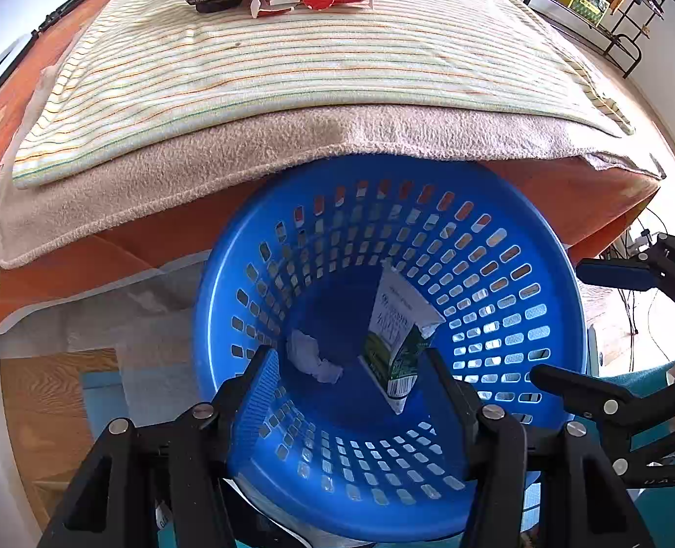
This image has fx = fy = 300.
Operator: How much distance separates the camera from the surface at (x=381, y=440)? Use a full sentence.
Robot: The surface at (x=381, y=440) lies at roughly 289 mm from the camera.
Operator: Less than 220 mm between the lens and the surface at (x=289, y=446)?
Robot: yes
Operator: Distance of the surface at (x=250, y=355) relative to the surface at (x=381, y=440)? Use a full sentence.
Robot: The vector from the surface at (x=381, y=440) to the surface at (x=250, y=355) has a length of 185 mm.
